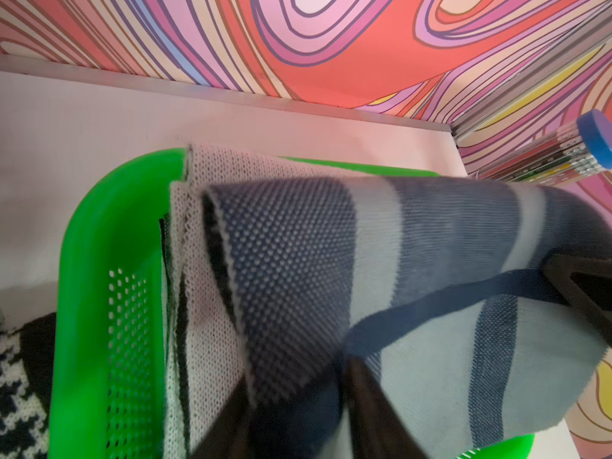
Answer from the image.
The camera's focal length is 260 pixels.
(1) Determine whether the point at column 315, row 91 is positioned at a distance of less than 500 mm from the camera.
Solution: yes
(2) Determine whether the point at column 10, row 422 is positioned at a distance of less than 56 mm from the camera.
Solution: no
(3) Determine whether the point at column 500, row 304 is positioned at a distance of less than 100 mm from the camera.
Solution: no
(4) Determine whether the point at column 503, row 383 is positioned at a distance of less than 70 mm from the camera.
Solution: no
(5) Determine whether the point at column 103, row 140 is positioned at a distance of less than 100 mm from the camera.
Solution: no
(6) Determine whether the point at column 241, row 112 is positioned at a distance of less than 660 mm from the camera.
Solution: yes
